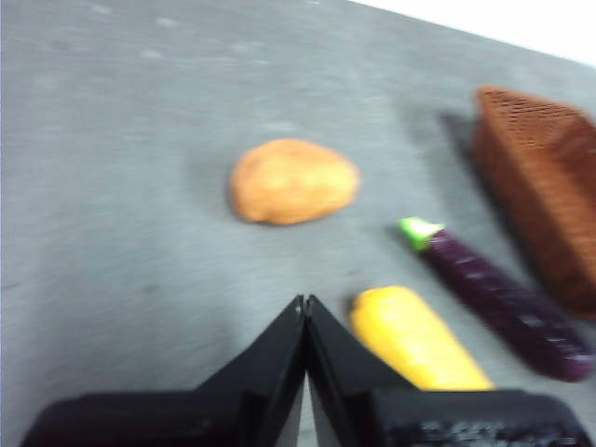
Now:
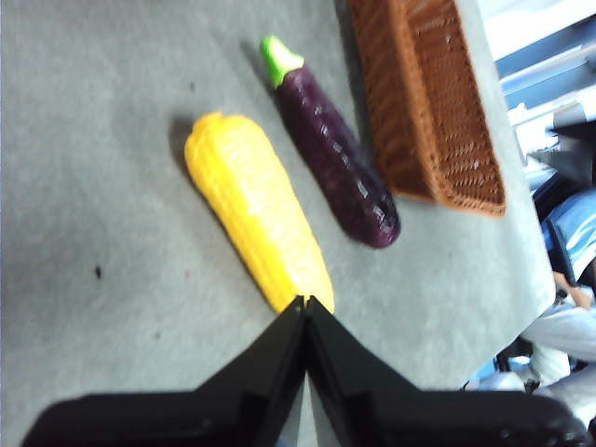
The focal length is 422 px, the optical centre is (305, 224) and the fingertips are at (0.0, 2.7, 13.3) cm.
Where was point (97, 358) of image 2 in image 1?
out of view
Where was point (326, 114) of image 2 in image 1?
[471, 261]
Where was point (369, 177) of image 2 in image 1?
[534, 307]
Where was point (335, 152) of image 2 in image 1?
[490, 292]
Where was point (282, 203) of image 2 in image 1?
[443, 351]
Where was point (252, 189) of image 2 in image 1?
[410, 343]
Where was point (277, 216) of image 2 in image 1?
[440, 364]
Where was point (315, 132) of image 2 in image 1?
[464, 279]
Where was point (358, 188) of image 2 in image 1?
[523, 321]
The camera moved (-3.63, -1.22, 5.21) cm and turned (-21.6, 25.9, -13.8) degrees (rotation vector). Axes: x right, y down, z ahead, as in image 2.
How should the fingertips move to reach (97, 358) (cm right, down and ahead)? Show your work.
Same point in image 1: out of view, so can't triangulate
Estimated depth ≈ 17.0 cm
Right of the camera = (x - centre x) × depth / focal length = (97 - 305) × 17.0 / 422 = -8.4 cm
Down from the camera = (y - centre y) × depth / focal length = (358 - 224) × 17.0 / 422 = 5.4 cm
From the fingertips = (right, down, depth) - fingertips = (-8.4, 5.4, 17.0) - (0.0, 2.7, 13.3) = (-8.4, 2.7, 3.7) cm
If I closed now, would that point be between the fingertips? no
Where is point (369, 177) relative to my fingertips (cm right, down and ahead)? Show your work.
Same point in image 1: (534, 307)
Lens distortion: small
Corrected for the turn = (534, 307) rotated by (21.6, -25.9, 13.8) degrees = (318, 169)
Shift in x = 318 - 369 = -51 px
Pixels from centre = 318 - 305 = 13 px
Depth = (focal length × move right - pixels from centre × move ahead) / shift = (422 × (-3.63) - 13 × 5.21) / (-51) = (-1531.86 - 67.73) / (-51) = -1599.59 / (-51) = 31.4 cm
Right of the camera = (x - centre x) × depth / focal length = (369 - 305) × 31.4 / 422 = 4.8 cm
Down from the camera = (y - centre y) × depth / focal length = (177 - 224) × 31.4 / 422 = -3.5 cm
From the fingertips = (right, down, depth) - fingertips = (4.8, -3.5, 31.4) - (0.0, 2.7, 13.3) = (4.8, -6.2, 18.1) cm
If I closed now, would that point be between the fingertips? no
